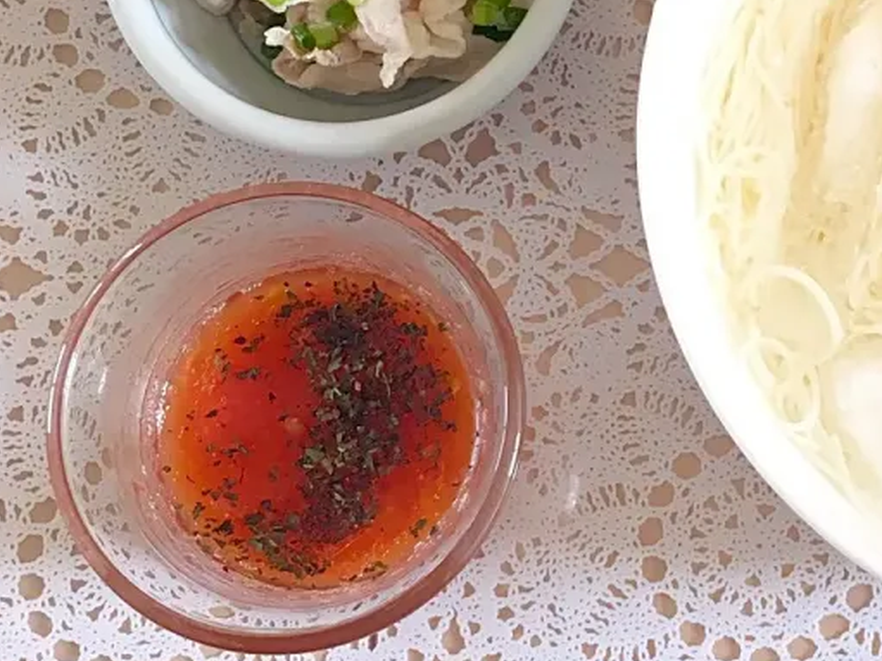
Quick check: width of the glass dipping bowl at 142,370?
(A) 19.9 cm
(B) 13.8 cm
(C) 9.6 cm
C
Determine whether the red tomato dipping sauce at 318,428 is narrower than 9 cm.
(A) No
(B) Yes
B
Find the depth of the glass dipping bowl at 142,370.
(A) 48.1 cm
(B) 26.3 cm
A
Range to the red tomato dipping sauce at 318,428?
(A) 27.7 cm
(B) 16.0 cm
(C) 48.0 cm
C
